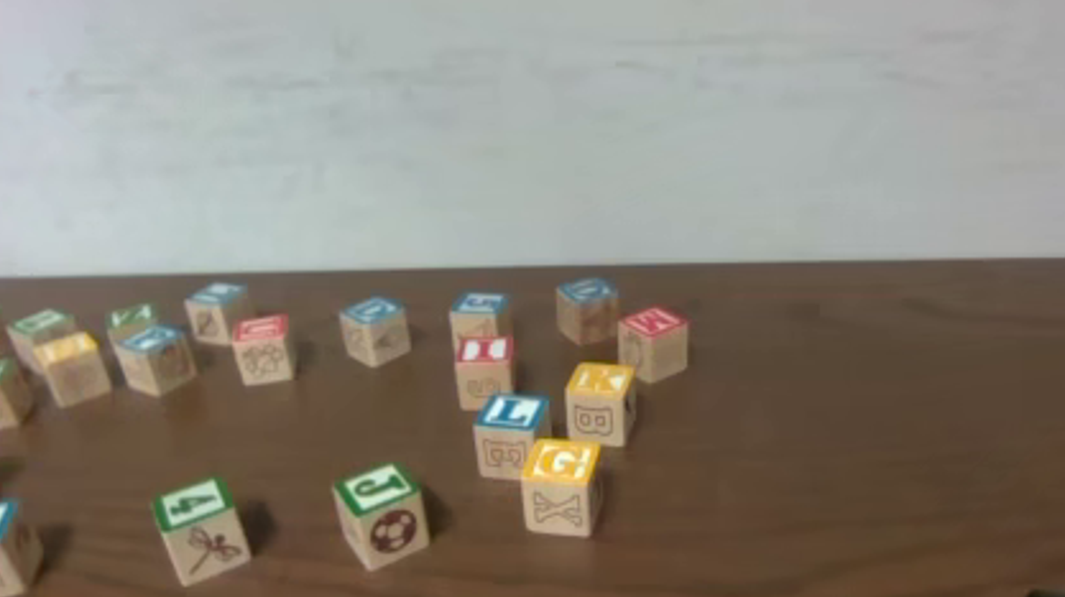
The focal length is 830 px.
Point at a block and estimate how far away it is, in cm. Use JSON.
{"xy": [379, 508], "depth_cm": 34.3}
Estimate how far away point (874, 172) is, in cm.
56.5
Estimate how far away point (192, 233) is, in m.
0.633
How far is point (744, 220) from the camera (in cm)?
59.0
